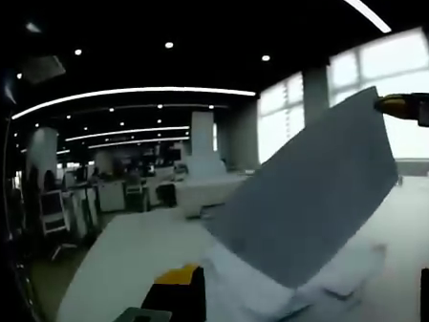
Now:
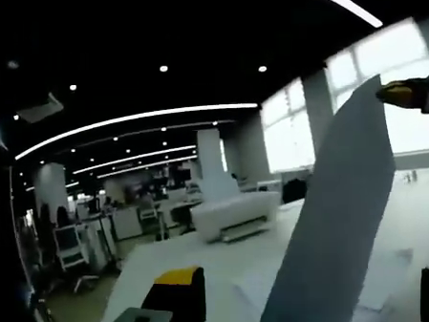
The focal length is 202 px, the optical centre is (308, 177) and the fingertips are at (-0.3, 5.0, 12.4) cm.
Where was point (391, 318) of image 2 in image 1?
[358, 306]
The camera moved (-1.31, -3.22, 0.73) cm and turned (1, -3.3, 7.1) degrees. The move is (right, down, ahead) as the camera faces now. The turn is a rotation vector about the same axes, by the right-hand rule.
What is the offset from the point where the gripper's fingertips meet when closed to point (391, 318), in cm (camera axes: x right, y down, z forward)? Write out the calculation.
Same point in image 1: (358, 306)
Lens distortion: too large to triangulate
Depth ~ 24.2 cm
Right of the camera ~ 13.1 cm
Down from the camera ~ 22.3 cm
Offset = (right, down, depth) - fingertips = (13.1, 22.3, 24.2) - (-0.3, 5.0, 12.4) = (13.4, 17.3, 11.8) cm
Between the fingers? no
